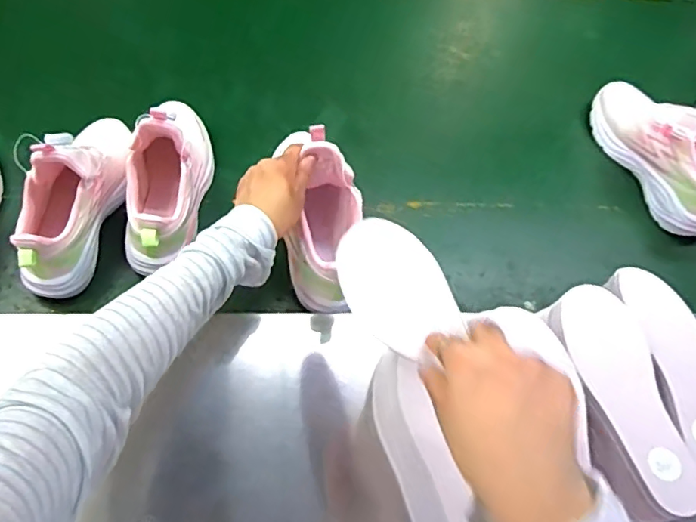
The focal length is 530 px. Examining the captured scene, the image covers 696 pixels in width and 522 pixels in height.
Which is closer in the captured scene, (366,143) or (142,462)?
(142,462)

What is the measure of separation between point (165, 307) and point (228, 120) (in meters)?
0.401

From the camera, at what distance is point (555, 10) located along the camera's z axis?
0.996 m

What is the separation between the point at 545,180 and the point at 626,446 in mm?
394

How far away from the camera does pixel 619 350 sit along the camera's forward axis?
1.823 feet

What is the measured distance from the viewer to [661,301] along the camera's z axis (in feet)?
1.978

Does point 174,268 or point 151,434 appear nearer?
point 174,268

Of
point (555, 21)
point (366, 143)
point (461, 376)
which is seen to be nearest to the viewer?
point (461, 376)

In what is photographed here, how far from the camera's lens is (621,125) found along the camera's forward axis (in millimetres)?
811

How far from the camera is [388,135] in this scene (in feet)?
2.613

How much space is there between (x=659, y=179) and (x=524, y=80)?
0.250 meters

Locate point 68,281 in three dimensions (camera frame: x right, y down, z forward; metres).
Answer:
(-0.315, 0.023, 0.557)

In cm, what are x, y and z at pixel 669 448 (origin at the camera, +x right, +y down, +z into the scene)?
(27.3, 16.2, 52.6)

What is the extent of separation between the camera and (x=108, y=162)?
23.48 inches

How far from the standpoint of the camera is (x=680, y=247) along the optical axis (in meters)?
0.784

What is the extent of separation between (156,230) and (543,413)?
0.393 meters

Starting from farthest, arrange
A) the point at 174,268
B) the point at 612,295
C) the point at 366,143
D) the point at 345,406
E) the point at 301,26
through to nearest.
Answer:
1. the point at 301,26
2. the point at 366,143
3. the point at 345,406
4. the point at 612,295
5. the point at 174,268

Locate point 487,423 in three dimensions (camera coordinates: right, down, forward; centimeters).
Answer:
(7.7, 9.3, 32.8)

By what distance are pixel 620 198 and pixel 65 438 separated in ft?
2.460

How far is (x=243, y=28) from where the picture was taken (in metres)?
0.811

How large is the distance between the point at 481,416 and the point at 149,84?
0.641 m

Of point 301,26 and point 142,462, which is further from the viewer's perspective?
point 301,26

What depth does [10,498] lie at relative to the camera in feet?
0.912
